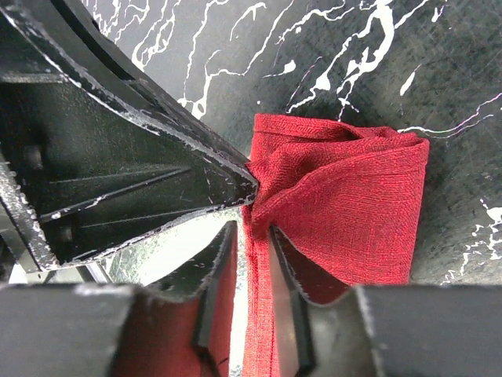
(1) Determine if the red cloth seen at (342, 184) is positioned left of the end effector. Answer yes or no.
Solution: No.
